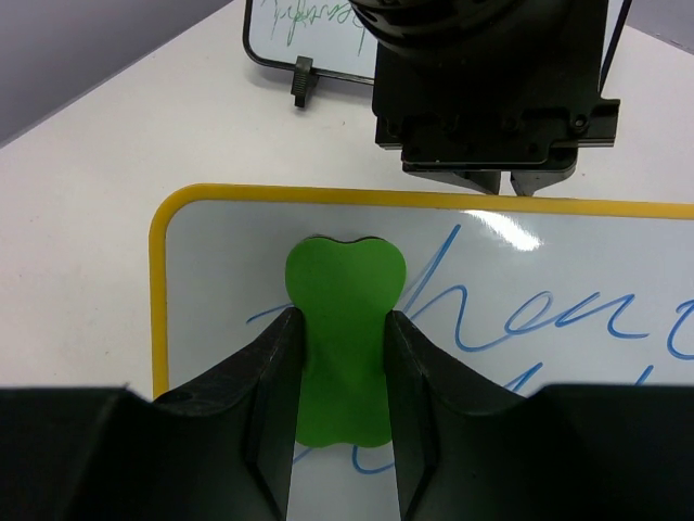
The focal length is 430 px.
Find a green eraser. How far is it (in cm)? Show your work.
Pixel: (342, 277)
Edge pixels: (346, 242), (346, 443)
Size in the image = 443 − 242 = 201 px
Real size ≈ 6.8 cm
Depth = focal length × real size ÷ size in the image = 430 × 6.8 ÷ 201 = 14.5 cm
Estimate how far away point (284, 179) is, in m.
0.34
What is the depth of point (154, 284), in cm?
15.3
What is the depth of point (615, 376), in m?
0.16
